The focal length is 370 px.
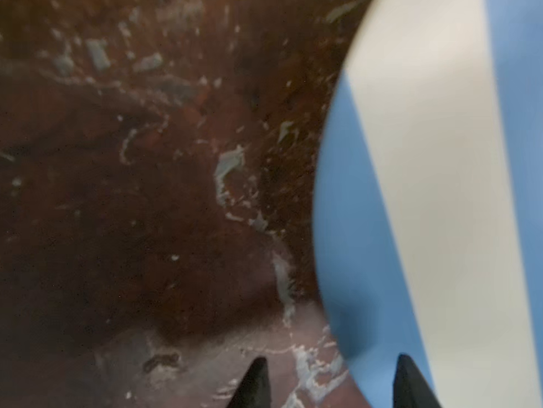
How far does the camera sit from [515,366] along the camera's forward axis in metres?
0.099

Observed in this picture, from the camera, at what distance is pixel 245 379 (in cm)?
9.0

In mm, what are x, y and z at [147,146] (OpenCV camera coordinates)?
(-34, -16, 110)

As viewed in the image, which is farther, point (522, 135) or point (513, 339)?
point (513, 339)

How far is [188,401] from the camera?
12.9 centimetres

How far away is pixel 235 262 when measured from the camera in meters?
0.122

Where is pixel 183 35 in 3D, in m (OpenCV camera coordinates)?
(-0.024, -0.044, 0.105)

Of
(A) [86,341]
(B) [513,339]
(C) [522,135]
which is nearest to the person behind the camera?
(C) [522,135]

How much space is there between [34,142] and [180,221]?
1.62 inches

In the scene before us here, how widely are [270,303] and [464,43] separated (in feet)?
0.305

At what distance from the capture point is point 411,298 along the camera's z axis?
99mm

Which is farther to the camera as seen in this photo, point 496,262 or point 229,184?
point 229,184

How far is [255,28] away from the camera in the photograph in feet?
0.349

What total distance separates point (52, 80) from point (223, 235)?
59mm

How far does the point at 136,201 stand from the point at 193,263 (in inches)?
0.94

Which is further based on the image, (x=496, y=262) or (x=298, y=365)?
(x=298, y=365)

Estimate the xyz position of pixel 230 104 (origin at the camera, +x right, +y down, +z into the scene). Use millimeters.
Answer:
(-11, -28, 110)

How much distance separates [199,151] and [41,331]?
62mm

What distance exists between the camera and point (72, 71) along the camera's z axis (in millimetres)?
103

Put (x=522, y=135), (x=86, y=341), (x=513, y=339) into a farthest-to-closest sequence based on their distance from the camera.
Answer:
(x=86, y=341) > (x=513, y=339) > (x=522, y=135)

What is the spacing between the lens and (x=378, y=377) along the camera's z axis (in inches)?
4.55

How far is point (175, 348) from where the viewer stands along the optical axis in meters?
0.125

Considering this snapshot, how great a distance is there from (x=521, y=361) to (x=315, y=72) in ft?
0.318
